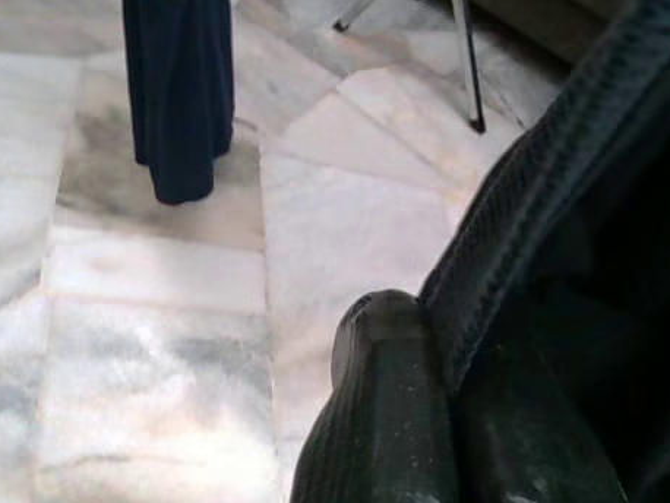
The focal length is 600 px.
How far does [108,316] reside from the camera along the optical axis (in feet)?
2.705

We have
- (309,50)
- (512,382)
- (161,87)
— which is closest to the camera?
(512,382)

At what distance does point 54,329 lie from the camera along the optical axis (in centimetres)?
80.4

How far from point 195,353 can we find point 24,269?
268 millimetres

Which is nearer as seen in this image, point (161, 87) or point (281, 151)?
point (161, 87)

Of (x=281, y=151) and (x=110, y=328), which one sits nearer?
(x=110, y=328)

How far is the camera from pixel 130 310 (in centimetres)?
83.3

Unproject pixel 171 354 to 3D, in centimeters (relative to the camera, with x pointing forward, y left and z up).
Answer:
(80.3, 21.5, -13.8)

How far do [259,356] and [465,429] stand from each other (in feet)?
2.560

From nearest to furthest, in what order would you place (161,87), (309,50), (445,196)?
(161,87)
(445,196)
(309,50)

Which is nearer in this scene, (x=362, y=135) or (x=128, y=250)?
(x=128, y=250)

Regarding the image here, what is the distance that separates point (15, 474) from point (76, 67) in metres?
0.734

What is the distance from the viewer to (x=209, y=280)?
0.880m

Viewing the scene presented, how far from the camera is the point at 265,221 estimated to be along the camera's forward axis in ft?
3.148

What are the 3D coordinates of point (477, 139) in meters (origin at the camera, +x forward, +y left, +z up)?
(1.169, -0.286, 0.223)

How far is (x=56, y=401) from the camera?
0.746m

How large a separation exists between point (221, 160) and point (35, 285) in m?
0.350

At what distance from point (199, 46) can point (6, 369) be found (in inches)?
18.18

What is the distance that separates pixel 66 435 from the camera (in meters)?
0.724

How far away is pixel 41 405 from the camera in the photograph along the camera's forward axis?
0.741m

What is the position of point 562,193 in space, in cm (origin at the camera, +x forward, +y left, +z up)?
(5.8, -2.3, 0.6)

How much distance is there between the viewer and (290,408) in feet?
2.566
